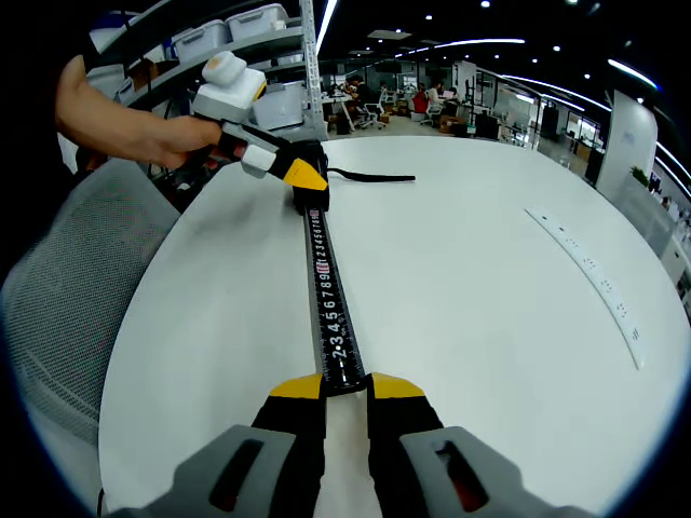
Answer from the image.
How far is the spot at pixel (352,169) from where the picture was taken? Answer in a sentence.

Its depth is about 37.7 cm.

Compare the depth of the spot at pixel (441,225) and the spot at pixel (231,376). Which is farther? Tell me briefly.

Farther: the spot at pixel (441,225)

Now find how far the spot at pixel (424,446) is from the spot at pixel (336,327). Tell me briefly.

Approximately 9.4 cm.

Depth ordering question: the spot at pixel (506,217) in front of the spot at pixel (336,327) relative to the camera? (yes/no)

No.

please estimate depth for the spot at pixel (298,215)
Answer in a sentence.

It's 28.0 cm away.

